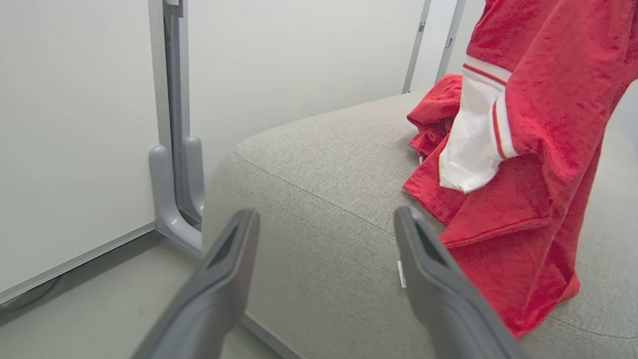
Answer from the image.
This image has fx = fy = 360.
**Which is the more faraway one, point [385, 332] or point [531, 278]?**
Point [385, 332].

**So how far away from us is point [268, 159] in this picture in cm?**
About 47.5cm.

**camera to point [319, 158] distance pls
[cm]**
About 46.3cm.

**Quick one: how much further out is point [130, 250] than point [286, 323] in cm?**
About 31.3cm.

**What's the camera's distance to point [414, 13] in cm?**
About 130.2cm.

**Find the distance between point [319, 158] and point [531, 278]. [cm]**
About 27.6cm.

